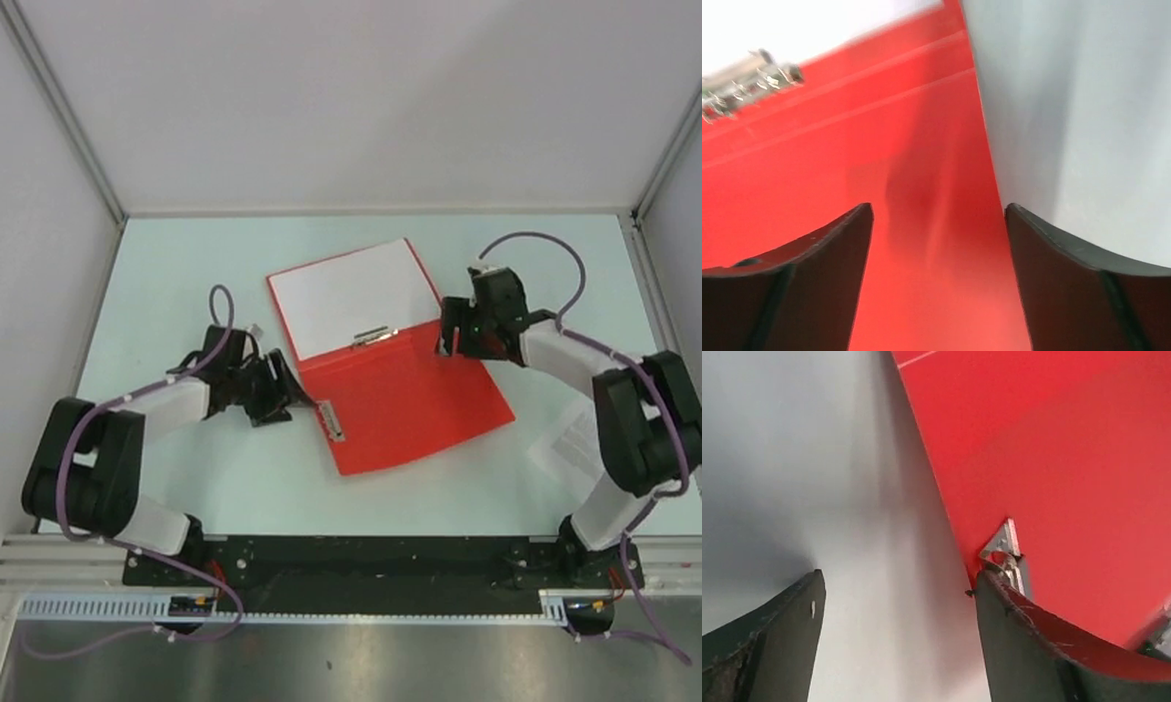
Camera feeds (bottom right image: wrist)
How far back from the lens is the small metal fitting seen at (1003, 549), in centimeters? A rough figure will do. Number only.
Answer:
21
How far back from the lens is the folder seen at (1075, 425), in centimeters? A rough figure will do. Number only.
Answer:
20
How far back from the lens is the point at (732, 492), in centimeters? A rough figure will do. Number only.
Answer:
12
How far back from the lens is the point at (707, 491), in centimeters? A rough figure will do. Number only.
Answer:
11
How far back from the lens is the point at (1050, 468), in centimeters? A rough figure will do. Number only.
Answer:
21
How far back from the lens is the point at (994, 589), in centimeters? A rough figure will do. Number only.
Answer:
12
